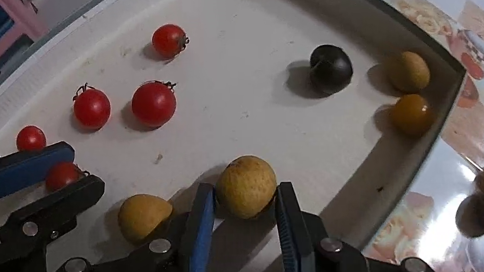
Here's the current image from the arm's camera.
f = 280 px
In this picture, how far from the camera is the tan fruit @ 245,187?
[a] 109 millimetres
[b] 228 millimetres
a
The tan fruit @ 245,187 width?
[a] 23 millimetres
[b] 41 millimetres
a
